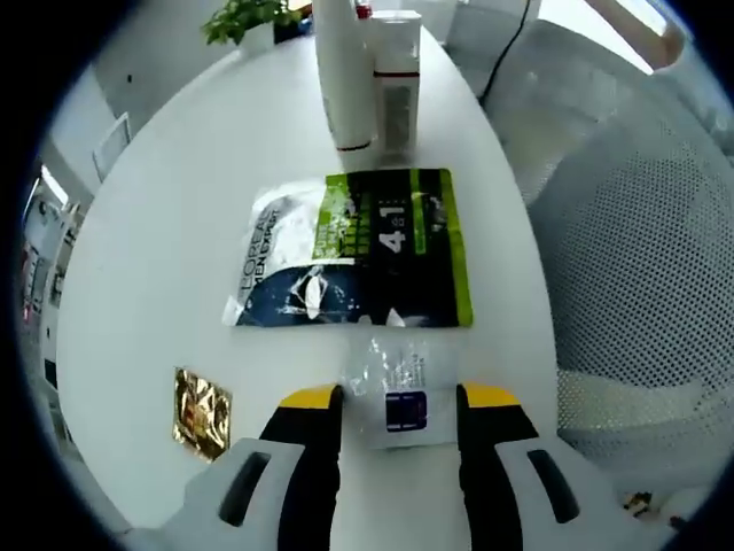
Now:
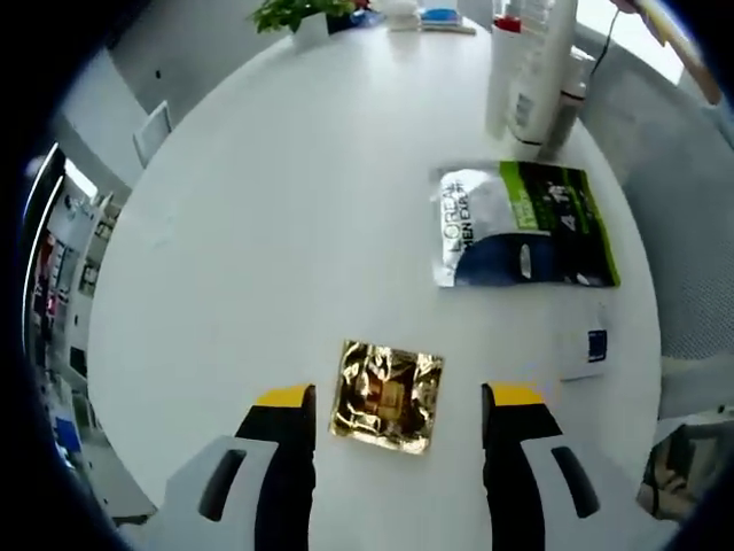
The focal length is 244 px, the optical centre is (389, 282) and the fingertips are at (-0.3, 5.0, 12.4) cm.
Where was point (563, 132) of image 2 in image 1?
[402, 125]
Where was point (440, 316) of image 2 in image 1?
[233, 354]
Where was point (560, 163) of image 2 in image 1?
[412, 165]
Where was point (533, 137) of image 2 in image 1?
[349, 141]
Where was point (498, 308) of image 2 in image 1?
[284, 350]
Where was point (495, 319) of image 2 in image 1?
[277, 363]
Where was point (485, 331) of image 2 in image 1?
[264, 372]
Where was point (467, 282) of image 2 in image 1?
[250, 322]
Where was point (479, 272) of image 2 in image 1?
[264, 311]
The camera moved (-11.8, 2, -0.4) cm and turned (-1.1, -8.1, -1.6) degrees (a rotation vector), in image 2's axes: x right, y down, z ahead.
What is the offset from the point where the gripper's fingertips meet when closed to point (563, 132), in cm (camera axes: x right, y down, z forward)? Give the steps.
Match in image 1: (402, 125)
Lens distortion: too large to triangulate
Estimated depth ≈ 13.9 cm
Right of the camera ≈ 15.0 cm
Down from the camera ≈ -12.9 cm
Offset = (right, down, depth) - fingertips = (15.0, -12.9, 13.9) - (-0.3, 5.0, 12.4) = (15.3, -17.9, 1.5) cm
Would closing now pinch that exact spot? no
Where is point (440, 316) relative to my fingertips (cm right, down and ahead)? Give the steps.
Match in image 1: (233, 354)
Lens distortion: too large to triangulate
Estimated depth ≈ 14.8 cm
Right of the camera = (x - centre x) × depth / focal length = (440 - 389) × 14.8 / 244 = 3.1 cm
Down from the camera = (y - centre y) × depth / focal length = (316 - 282) × 14.8 / 244 = 2.1 cm
Offset = (right, down, depth) - fingertips = (3.1, 2.1, 14.8) - (-0.3, 5.0, 12.4) = (3.4, -2.9, 2.4) cm
Would closing now pinch that exact spot? no
